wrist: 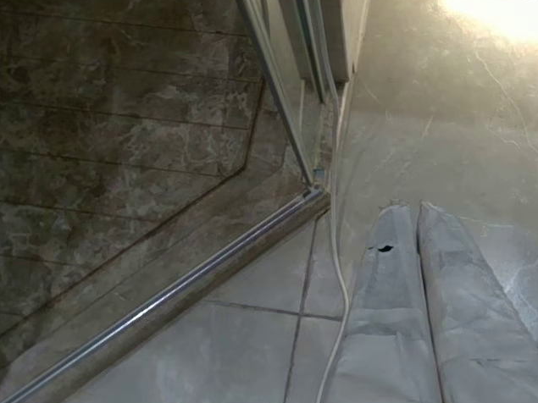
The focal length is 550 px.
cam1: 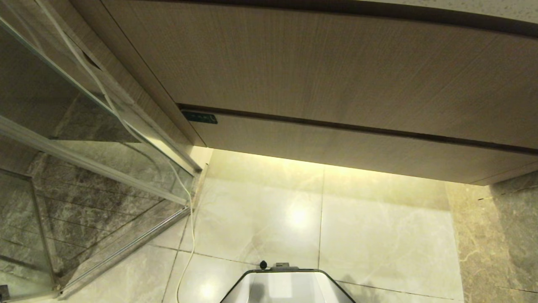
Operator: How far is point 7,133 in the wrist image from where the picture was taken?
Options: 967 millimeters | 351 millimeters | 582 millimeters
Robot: 967 millimeters
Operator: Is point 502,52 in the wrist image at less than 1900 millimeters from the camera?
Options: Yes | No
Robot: Yes
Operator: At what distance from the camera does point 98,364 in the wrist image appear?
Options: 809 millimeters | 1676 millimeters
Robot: 809 millimeters
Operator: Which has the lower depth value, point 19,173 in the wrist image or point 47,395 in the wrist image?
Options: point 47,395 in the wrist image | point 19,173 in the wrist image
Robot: point 47,395 in the wrist image
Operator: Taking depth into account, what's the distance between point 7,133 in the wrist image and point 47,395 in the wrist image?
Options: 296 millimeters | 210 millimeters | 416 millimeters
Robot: 416 millimeters
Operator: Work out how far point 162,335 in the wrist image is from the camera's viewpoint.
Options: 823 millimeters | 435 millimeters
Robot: 823 millimeters
